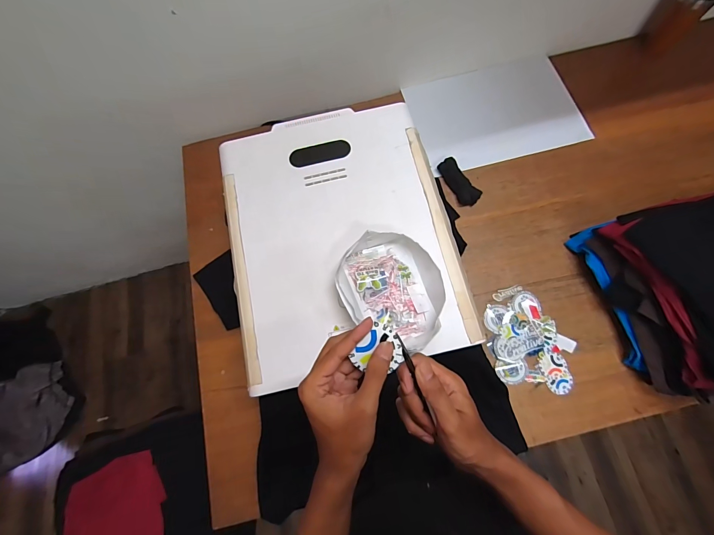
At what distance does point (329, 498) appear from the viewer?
0.306 metres

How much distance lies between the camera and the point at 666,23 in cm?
83.5

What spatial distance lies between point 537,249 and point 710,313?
0.294 metres

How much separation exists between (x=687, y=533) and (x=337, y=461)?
171.1 centimetres

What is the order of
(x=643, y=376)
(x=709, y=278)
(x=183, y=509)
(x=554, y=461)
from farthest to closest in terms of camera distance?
1. (x=554, y=461)
2. (x=183, y=509)
3. (x=643, y=376)
4. (x=709, y=278)

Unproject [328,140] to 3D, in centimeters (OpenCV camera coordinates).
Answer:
(-5.7, -25.6, 67.1)

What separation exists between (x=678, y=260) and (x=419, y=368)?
0.561 m

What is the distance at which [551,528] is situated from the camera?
32.6 cm

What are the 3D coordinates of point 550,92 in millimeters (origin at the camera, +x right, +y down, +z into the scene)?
(511, -464, 883)

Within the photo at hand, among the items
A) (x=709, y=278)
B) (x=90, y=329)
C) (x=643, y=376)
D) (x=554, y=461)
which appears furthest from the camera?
(x=90, y=329)

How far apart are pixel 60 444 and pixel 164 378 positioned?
51.1cm

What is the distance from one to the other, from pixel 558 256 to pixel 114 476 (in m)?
1.210

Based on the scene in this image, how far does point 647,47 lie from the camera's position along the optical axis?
35.20 inches

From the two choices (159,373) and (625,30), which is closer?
(625,30)

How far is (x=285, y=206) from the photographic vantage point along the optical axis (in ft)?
2.103

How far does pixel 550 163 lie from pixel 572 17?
502 mm

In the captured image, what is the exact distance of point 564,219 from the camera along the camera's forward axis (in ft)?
2.565

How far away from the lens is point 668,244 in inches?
23.00

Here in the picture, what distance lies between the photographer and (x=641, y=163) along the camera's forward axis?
82.1 centimetres

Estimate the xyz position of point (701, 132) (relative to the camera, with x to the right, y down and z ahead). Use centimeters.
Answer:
(87.0, -34.1, 84.3)

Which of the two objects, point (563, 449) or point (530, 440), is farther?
point (563, 449)

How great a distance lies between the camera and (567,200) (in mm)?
802
